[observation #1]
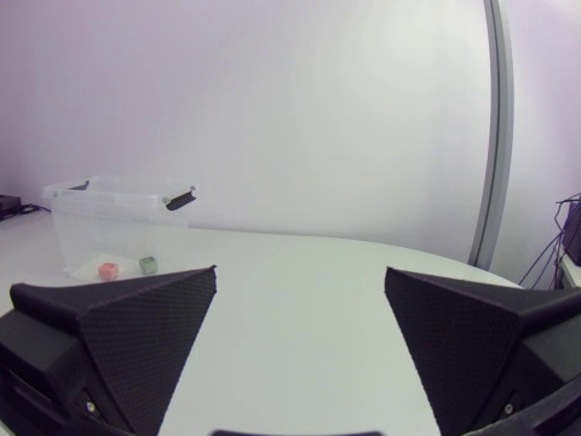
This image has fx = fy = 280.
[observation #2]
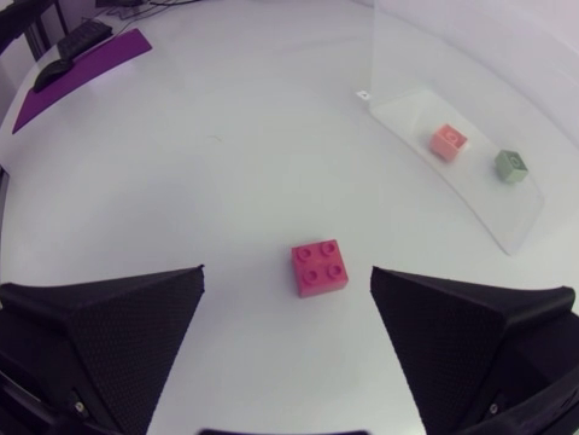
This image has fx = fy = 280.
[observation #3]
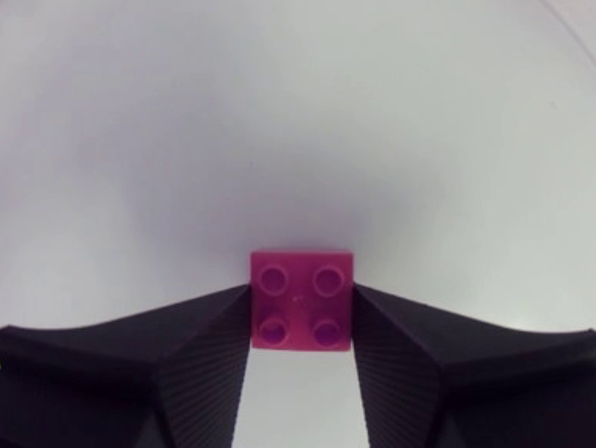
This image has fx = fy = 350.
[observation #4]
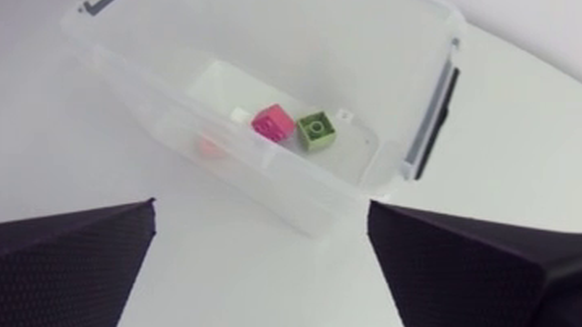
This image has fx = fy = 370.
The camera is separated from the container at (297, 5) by thirty-three centimetres.
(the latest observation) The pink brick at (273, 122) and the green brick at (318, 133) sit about five centimetres from each other.
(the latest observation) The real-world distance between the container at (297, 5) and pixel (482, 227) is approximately thirty-one centimetres.
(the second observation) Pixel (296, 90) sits thirty-one centimetres from the camera.
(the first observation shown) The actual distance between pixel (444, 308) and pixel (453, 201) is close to eighty-eight centimetres.
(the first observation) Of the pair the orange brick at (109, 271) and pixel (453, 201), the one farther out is pixel (453, 201).
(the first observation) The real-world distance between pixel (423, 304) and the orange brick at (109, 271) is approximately forty-nine centimetres.
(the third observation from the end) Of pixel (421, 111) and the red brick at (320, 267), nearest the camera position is the red brick at (320, 267).
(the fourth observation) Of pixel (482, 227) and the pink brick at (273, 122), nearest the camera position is pixel (482, 227).
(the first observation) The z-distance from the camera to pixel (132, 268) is thirty-nine centimetres.
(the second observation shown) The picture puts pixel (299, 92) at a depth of thirty-one centimetres.
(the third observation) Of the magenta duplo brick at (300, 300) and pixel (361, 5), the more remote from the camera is pixel (361, 5).
